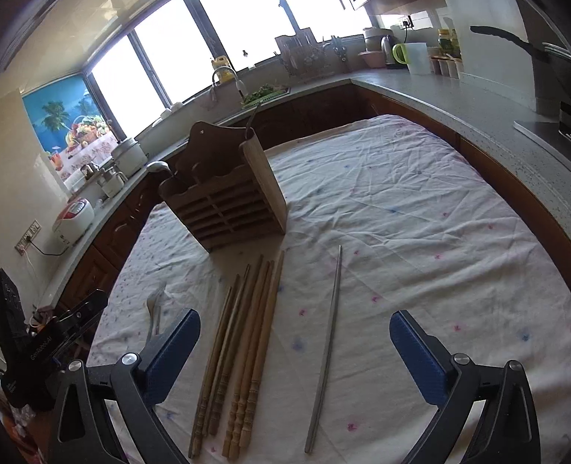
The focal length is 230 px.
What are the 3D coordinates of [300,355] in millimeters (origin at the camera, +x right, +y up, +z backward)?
(13, -113, -188)

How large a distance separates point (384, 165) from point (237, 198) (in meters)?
0.248

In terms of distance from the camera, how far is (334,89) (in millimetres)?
1041

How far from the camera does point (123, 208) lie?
111.1 centimetres

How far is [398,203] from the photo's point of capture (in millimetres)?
278

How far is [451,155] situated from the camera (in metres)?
0.305

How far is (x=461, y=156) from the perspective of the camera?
303 mm

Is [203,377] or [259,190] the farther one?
[259,190]

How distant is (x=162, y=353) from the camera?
6.7 centimetres

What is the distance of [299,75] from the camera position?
1310 millimetres

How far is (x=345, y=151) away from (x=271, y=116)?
899mm

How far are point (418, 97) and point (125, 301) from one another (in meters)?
0.829

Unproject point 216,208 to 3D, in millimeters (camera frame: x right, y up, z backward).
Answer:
(-94, 33, -300)

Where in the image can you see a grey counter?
(474, 105)

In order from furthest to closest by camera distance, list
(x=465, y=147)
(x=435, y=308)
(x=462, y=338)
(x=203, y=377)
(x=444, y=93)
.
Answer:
(x=444, y=93)
(x=465, y=147)
(x=203, y=377)
(x=435, y=308)
(x=462, y=338)

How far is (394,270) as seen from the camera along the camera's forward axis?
0.213m

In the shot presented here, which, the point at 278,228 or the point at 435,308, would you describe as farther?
the point at 278,228

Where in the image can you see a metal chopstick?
[328,346]

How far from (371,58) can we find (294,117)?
72.1cm
